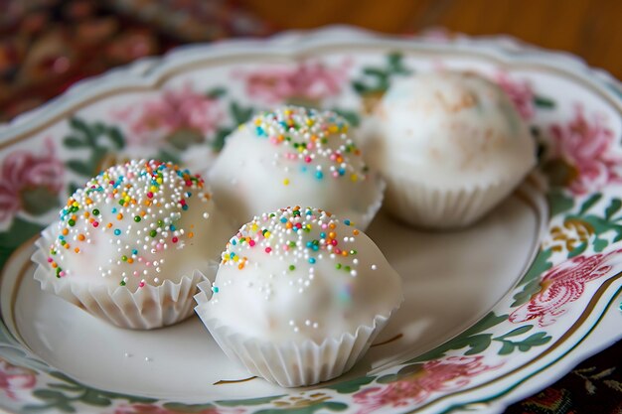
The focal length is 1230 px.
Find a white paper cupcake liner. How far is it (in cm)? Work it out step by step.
Pixel: (290, 352)
Endpoints: (213, 337), (358, 358)
Span in pixels = √((358 - 213)² + (358 - 337)²) = 147 px
Physical span ≈ 3.1 cm
Distance = focal length × physical span / span in pixels = 1230 × 3.1 / 147 = 25.9 cm
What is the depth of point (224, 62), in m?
0.365
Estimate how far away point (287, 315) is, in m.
0.253
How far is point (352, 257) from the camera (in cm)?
26.1
